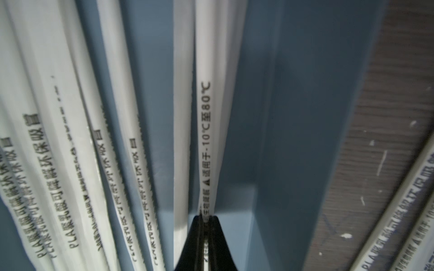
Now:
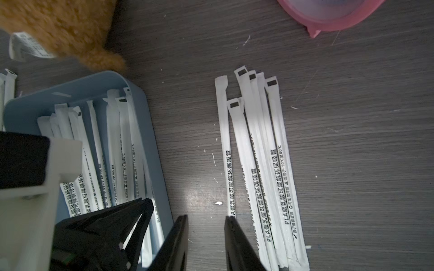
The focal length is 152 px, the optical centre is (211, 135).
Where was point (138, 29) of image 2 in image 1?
out of view
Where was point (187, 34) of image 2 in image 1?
out of view
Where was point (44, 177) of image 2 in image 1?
moved
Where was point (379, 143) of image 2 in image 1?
out of view
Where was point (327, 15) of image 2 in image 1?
out of view
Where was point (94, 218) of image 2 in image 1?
moved
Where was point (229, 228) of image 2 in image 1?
on the gripper
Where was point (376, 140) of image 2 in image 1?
out of view
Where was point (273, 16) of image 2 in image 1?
out of view
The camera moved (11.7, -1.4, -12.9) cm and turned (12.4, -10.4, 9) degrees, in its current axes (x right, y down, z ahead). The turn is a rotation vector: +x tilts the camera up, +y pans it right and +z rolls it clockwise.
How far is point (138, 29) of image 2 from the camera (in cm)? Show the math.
Same point in image 1: out of view, so can't triangulate
Estimated depth: about 19.1 cm
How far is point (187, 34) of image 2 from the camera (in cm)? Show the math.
Same point in image 1: out of view, so can't triangulate
Estimated depth: about 18.2 cm
